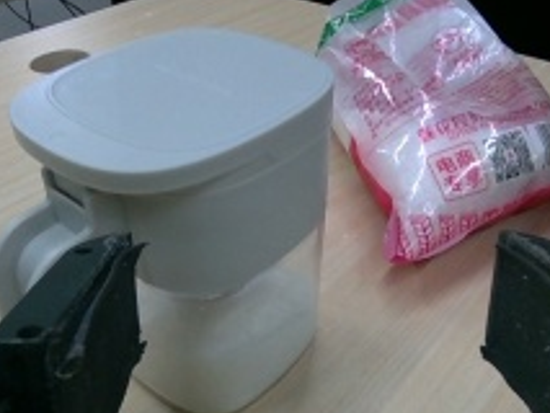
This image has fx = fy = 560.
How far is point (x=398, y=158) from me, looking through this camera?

0.266 meters

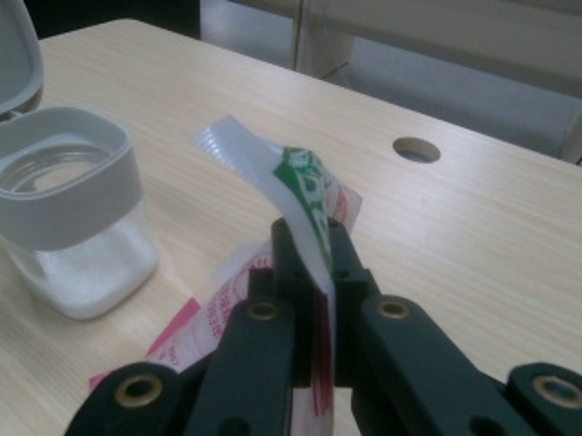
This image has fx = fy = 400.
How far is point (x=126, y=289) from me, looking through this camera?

0.251 meters

